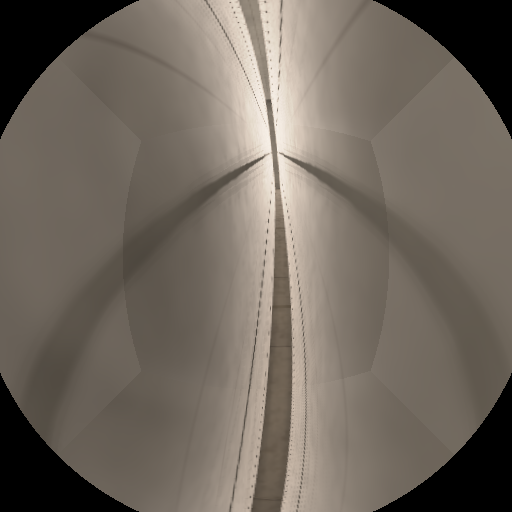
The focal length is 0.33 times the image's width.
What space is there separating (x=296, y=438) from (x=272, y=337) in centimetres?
76.0

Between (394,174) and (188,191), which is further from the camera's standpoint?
(188,191)

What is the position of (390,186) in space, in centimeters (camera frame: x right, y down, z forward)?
(7.7, -4.0, 6.9)

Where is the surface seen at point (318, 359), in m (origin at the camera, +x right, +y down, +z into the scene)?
(0.112, 0.186, 0.251)

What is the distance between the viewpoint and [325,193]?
8.32 inches

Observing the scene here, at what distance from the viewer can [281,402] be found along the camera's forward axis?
2.292 feet

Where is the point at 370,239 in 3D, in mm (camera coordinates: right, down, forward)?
(83, -12, 103)

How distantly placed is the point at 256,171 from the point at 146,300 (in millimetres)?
679

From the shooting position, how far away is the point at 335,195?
0.562ft

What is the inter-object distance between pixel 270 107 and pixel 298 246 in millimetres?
4529

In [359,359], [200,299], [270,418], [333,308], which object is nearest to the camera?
[359,359]

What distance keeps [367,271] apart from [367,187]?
6.2 centimetres

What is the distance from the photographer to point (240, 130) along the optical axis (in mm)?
361

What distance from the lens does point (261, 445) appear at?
0.484m

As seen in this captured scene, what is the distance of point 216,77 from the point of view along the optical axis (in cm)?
17.2

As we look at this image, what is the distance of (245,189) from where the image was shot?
0.415 meters

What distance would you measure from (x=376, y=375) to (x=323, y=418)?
17.7cm

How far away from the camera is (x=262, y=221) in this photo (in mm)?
792

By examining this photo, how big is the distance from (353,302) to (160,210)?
0.178m

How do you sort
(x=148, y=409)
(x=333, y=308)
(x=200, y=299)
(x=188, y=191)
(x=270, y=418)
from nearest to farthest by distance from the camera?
(x=148, y=409), (x=188, y=191), (x=200, y=299), (x=333, y=308), (x=270, y=418)

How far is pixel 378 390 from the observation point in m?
0.065

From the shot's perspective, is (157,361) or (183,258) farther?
(183,258)

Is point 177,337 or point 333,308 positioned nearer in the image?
point 177,337
